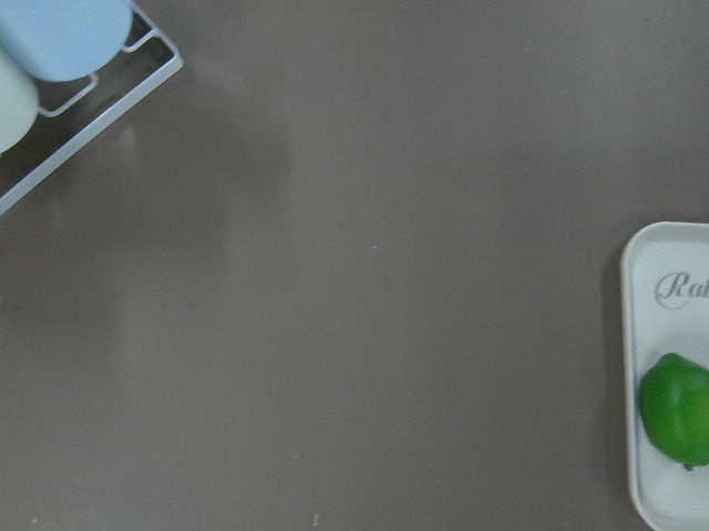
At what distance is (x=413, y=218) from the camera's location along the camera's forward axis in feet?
1.23

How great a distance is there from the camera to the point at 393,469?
35.5 cm

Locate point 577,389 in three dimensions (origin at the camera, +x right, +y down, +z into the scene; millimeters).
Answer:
(158, 86, 366)

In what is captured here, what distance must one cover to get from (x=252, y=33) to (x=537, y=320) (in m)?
0.30

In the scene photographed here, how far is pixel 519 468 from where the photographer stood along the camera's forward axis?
0.36 meters

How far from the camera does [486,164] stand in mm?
380

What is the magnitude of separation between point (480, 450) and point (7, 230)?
365 mm

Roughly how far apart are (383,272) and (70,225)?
0.734 feet

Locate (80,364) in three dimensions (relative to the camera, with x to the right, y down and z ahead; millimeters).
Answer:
(-188, 66, 353)

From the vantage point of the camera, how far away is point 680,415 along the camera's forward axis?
1.049ft

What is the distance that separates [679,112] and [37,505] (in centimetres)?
53.9

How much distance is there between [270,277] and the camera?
365 millimetres

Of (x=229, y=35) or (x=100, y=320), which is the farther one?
(x=229, y=35)

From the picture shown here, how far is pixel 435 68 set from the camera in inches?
15.21

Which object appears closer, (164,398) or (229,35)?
(164,398)

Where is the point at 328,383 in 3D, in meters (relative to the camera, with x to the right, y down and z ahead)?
(-0.019, 0.080, 0.359)

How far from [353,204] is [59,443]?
26.0cm

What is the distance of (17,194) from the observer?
0.36 metres

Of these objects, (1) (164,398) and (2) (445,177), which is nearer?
(1) (164,398)

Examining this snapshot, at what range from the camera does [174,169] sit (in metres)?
0.37

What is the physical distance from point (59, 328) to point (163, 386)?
0.08 metres
